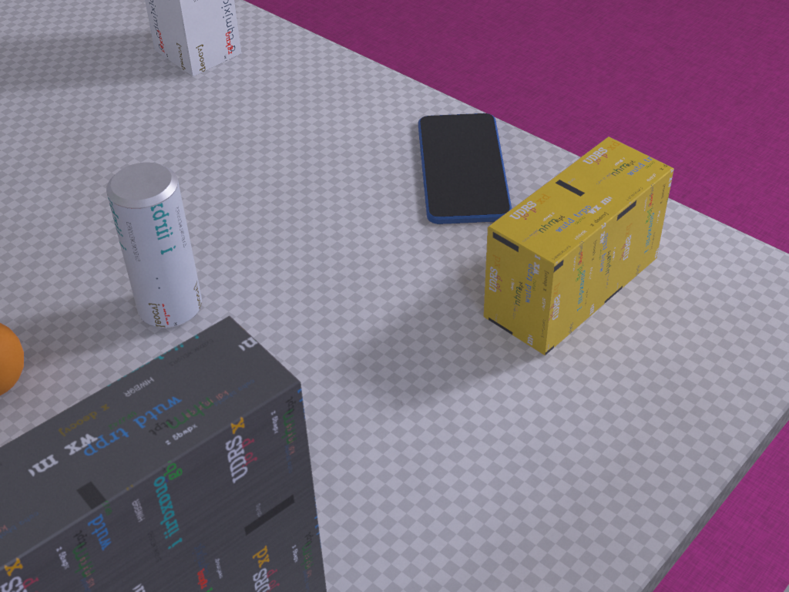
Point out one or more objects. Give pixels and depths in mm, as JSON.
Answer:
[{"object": "can", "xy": [155, 243], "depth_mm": 844}, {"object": "box", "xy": [575, 243], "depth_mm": 826}]

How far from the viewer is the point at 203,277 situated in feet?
3.13

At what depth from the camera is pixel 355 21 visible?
305.3 centimetres

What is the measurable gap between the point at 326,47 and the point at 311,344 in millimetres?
440

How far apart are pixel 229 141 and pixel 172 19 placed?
15.7 centimetres

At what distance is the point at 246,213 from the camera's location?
1012 millimetres

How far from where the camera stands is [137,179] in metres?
0.83

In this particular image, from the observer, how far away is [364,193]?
102.8 cm

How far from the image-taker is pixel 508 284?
863 millimetres

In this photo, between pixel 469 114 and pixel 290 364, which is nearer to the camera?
pixel 290 364

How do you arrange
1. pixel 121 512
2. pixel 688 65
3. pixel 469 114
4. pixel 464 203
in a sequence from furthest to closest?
pixel 688 65 → pixel 469 114 → pixel 464 203 → pixel 121 512

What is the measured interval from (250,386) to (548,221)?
16.14 inches

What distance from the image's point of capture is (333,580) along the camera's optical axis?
74.1 centimetres

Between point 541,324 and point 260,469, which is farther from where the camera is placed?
point 541,324

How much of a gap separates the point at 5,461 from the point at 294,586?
0.604ft

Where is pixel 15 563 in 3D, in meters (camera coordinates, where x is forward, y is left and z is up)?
(0.430, 0.146, -0.103)

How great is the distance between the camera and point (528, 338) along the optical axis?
2.895ft

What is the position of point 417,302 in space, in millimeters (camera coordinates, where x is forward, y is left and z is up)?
(925, -19, -5)
